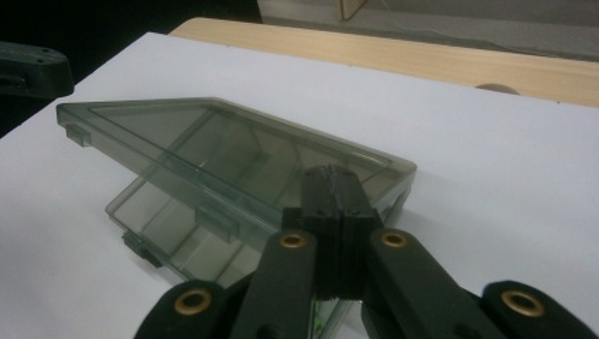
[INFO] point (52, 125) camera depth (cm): 41.4
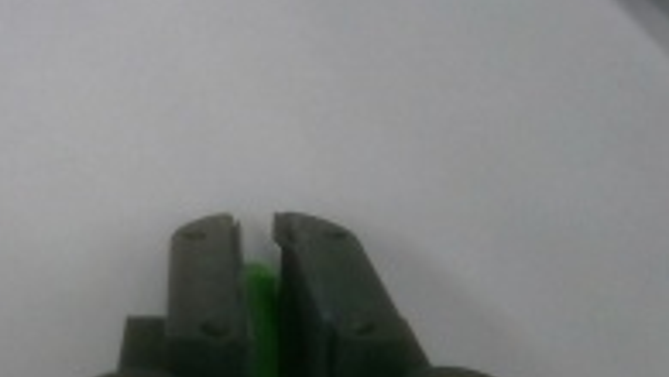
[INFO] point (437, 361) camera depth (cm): 11.4
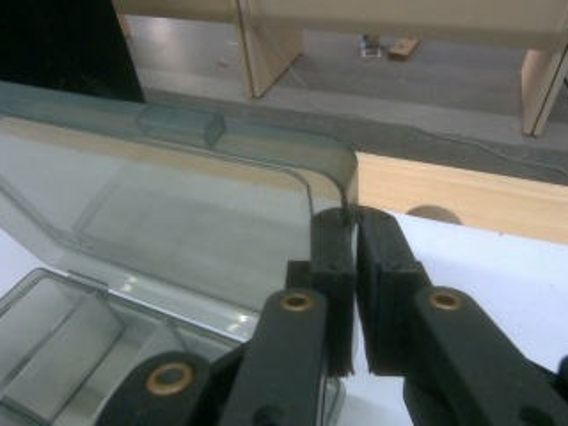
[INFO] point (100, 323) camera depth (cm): 23.2
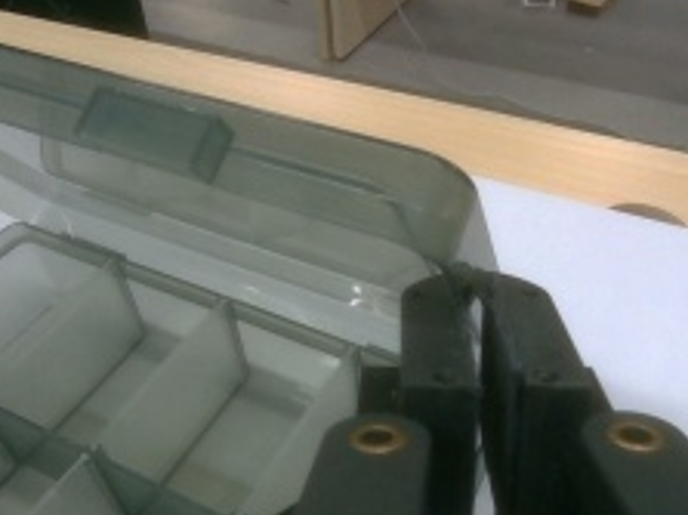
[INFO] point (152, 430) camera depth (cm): 21.0
